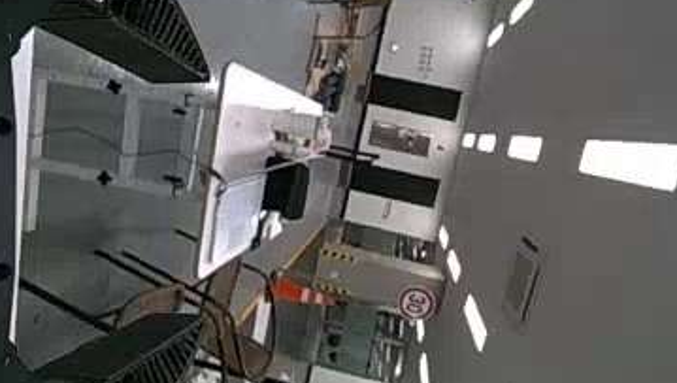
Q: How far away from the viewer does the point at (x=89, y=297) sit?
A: approximately 1.78 m
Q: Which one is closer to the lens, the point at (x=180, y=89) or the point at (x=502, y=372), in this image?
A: the point at (x=180, y=89)
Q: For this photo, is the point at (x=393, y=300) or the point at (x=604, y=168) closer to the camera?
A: the point at (x=604, y=168)
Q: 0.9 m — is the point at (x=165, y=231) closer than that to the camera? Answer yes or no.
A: no
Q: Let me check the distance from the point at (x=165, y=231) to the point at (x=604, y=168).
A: approximately 3.06 m
